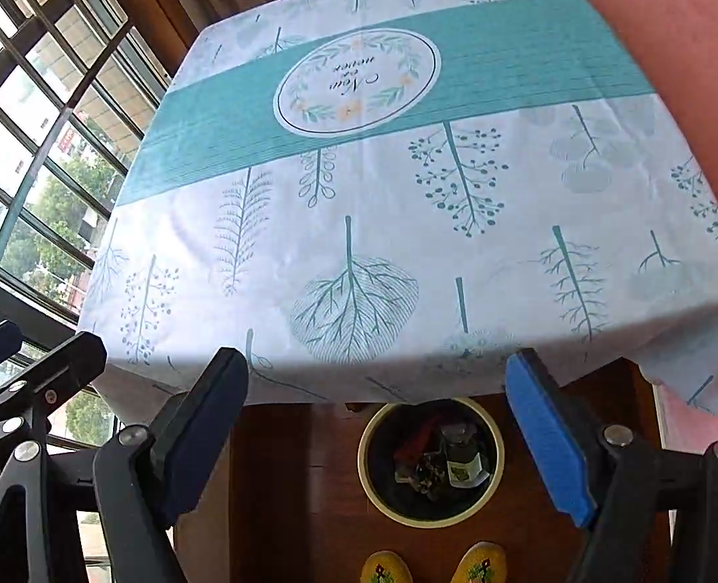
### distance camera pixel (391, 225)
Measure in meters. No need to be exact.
approximately 0.33 m

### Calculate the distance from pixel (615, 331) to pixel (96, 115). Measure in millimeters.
approximately 984 mm

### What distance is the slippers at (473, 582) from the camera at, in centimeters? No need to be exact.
approximately 65 cm

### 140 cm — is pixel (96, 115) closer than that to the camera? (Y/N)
Y

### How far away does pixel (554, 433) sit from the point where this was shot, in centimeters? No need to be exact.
approximately 9 cm

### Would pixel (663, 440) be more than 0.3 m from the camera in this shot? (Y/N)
Y

